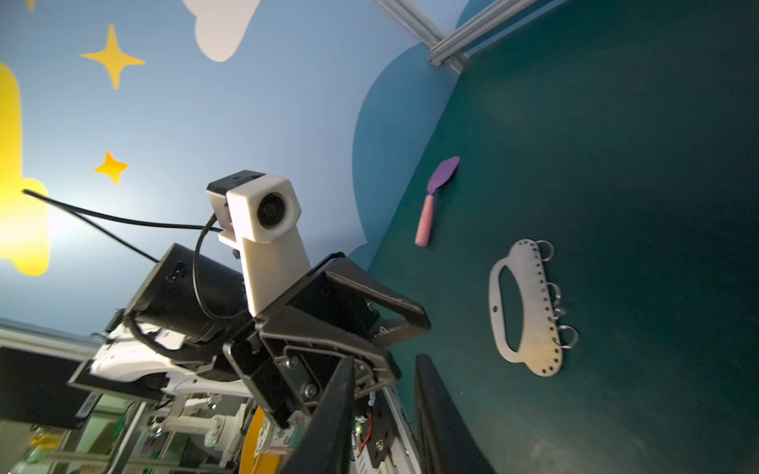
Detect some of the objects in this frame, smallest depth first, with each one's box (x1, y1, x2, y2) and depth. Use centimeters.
- beige hanger with rings: [489, 239, 579, 376], 28.7 cm
- purple spatula: [415, 156, 460, 246], 58.4 cm

